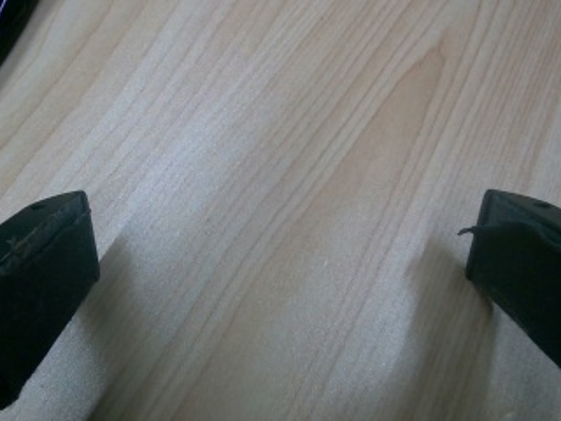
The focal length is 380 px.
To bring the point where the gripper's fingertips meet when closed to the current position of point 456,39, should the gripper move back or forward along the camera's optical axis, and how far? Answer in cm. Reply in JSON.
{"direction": "forward", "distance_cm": 2.0}

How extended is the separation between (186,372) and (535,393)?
80mm

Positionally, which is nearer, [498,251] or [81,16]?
[498,251]

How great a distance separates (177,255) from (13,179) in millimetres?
52

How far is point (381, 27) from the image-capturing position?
131 mm

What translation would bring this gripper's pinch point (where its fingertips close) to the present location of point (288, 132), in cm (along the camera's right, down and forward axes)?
(0.0, -2.5, 0.1)

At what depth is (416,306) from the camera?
9.6 cm

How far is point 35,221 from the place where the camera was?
0.063 m

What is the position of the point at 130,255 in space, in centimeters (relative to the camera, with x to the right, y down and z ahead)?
(-3.9, 1.1, 9.5)

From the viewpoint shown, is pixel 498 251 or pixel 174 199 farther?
pixel 174 199

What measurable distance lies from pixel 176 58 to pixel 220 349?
3.56 inches

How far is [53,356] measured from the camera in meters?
0.085

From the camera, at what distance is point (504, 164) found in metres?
0.114

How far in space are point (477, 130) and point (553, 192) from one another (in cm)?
2.6

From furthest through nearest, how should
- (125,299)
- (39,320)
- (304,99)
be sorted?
(304,99) > (125,299) > (39,320)

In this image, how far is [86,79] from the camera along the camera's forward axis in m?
0.116

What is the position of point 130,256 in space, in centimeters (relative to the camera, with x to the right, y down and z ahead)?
(-3.9, 1.2, 9.5)

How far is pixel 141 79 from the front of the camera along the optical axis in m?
0.117

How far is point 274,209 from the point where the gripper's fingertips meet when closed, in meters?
0.010

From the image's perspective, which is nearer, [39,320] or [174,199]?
[39,320]

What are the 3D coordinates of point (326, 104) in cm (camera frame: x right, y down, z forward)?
(1.4, -3.2, 11.8)

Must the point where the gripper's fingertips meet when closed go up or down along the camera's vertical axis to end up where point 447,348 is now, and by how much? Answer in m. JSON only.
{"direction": "down", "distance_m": 0.031}

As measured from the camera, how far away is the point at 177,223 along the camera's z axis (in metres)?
0.100

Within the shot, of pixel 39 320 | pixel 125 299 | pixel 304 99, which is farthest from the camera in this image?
pixel 304 99

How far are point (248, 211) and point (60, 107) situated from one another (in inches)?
2.62

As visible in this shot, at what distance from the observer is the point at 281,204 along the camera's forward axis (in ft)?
0.341
